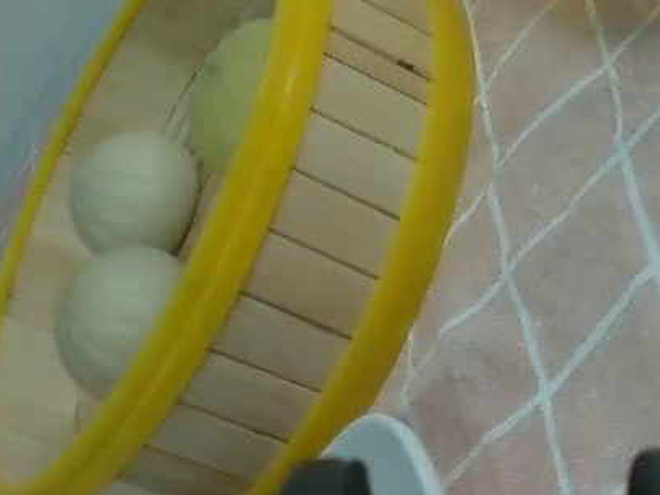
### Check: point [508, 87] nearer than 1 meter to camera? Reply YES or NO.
YES

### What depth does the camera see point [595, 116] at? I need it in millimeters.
About 382 millimeters.

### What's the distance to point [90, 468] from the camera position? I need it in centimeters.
The depth is 44.0 centimeters.

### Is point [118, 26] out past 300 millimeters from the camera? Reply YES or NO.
YES

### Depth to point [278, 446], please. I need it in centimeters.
Estimated at 43.6 centimeters.

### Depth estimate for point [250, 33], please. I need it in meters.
Looks like 0.489 meters.

